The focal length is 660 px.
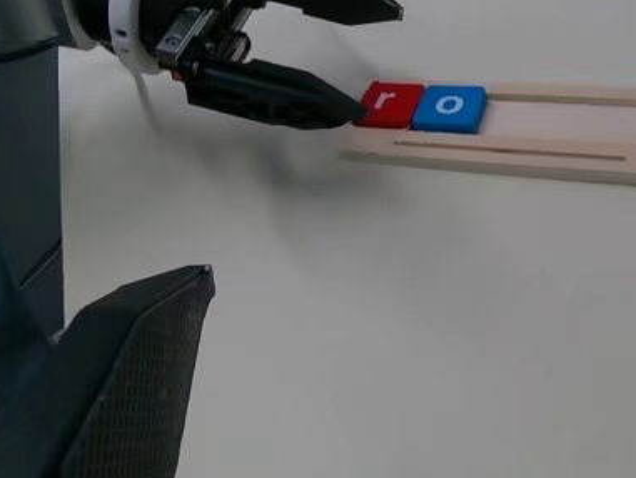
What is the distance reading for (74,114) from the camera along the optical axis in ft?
1.385

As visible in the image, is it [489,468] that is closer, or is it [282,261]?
[489,468]

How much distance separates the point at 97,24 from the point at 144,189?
3.36 inches

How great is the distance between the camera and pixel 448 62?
352 millimetres

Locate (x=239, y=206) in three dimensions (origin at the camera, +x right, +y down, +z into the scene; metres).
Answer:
(-0.037, -0.016, 0.317)

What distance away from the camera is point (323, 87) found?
268mm

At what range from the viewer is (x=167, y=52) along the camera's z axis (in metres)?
0.273

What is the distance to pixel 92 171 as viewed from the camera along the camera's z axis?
37.2 centimetres

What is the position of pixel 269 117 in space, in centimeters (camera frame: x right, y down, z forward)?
(-2.0, -5.1, 27.8)

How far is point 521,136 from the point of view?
11.44 inches

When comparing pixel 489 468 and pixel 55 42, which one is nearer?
pixel 489 468

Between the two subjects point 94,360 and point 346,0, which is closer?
point 94,360

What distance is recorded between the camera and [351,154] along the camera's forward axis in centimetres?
31.7

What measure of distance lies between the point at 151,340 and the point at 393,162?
0.243m

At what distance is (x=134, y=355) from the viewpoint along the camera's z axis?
0.239 feet

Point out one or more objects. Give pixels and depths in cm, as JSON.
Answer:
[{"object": "tray", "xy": [595, 141], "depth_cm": 27.5}]

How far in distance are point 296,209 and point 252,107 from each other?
5.2 cm

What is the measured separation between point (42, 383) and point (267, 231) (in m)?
0.235
